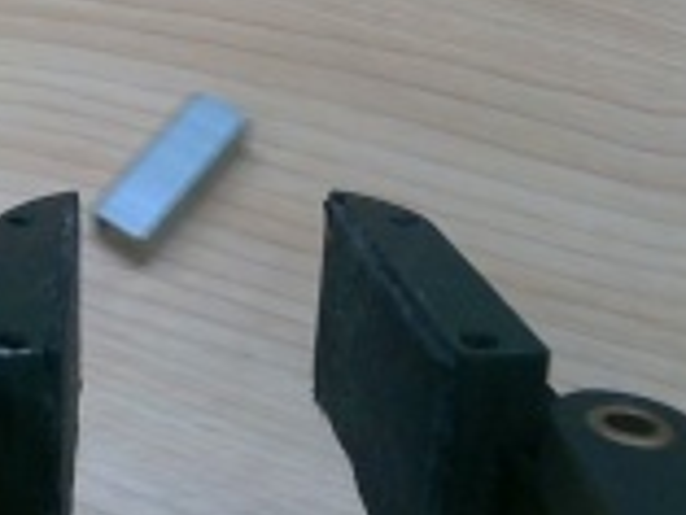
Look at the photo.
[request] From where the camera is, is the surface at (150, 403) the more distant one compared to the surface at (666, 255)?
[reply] No
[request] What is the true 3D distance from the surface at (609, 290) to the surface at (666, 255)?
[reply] About 1.3 centimeters, straight-line.
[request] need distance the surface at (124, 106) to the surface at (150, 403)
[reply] Just about 6.7 centimeters.
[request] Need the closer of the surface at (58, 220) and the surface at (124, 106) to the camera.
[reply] It looks like the surface at (58, 220) is nearer.
